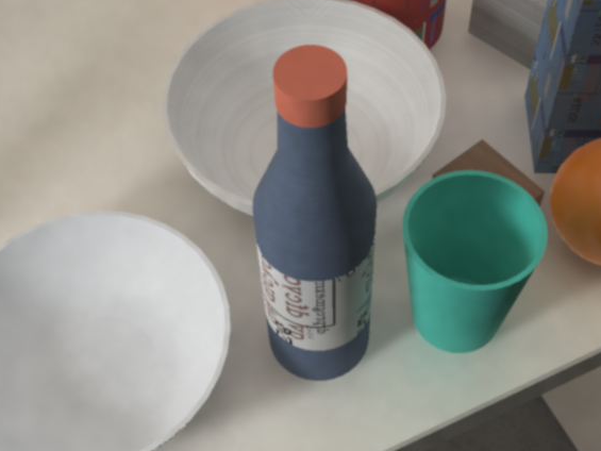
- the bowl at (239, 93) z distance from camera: 66.8 centimeters.
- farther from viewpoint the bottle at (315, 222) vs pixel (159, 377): Pixel (159, 377).
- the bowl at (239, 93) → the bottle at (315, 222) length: 25.0 centimeters.
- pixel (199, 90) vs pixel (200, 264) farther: Pixel (199, 90).
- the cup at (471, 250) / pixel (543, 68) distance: 13.2 centimeters.
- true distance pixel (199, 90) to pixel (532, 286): 25.0 centimeters.
